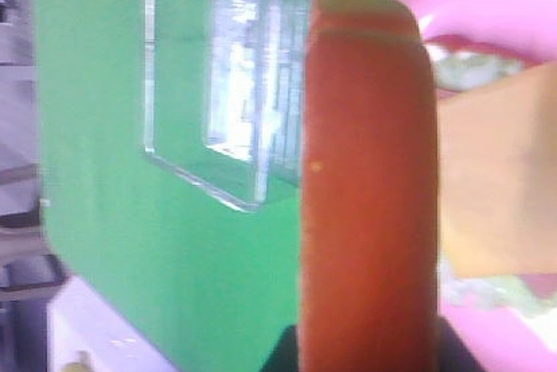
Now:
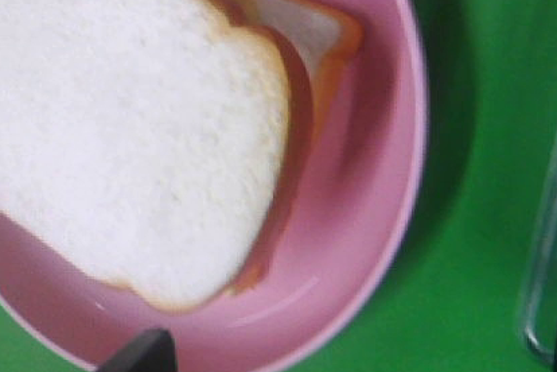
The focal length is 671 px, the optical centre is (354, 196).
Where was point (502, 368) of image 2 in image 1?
out of view
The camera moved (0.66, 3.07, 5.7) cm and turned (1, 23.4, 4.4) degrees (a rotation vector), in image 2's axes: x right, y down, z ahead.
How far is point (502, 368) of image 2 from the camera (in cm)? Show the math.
Same point in image 1: out of view, so can't triangulate
Depth ≈ 23.2 cm
